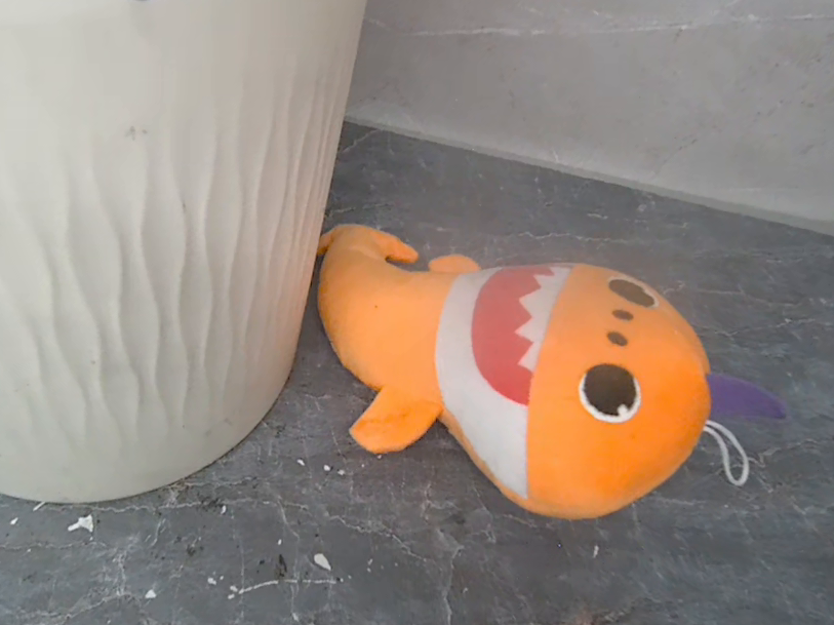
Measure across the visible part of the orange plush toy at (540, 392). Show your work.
True span ~ 10.3 cm
Edges: (521, 505), (562, 265)
Apparent span = sqrt((562 - 521)**2 + (505 - 265)**2) = 243 px
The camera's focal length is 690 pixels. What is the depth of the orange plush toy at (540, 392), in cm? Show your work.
Distance from the camera = focal length * true span / apparent span = 690 * 10.3 / 243 = 29.2 cm
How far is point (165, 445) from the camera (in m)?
0.302
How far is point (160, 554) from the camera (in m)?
0.314
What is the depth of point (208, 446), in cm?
32.7
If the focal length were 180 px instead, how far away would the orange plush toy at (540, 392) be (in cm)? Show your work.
Distance from the camera = focal length * true span / apparent span = 180 * 10.3 / 243 = 7.6 cm
